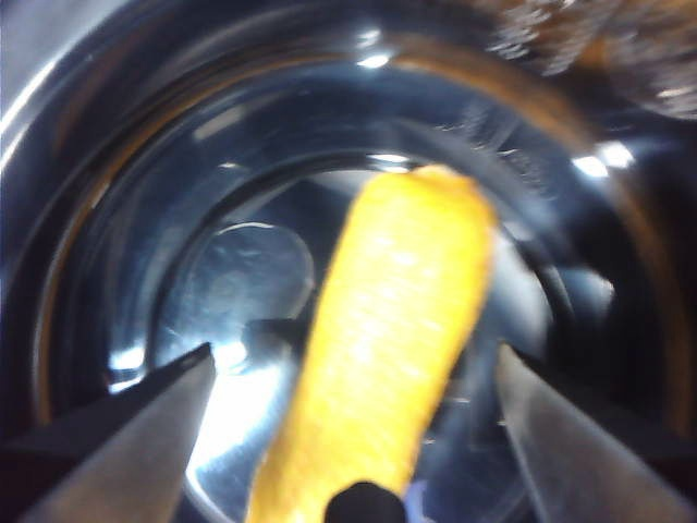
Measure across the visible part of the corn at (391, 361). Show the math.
Real span: about 3.3 cm
Endpoints: (310, 332), (447, 382)
Apparent span = sqrt((447 - 310)^2 + (382 - 332)^2) = 146 px
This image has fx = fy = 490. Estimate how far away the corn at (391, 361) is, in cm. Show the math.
Distance = focal length * real span / apparent span = 490 * 3.3 / 146 = 11.1 cm
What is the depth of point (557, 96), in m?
0.13
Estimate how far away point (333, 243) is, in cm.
16.0
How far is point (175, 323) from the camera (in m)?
0.16
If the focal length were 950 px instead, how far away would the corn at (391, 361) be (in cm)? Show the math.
Distance = focal length * real span / apparent span = 950 * 3.3 / 146 = 21.5 cm
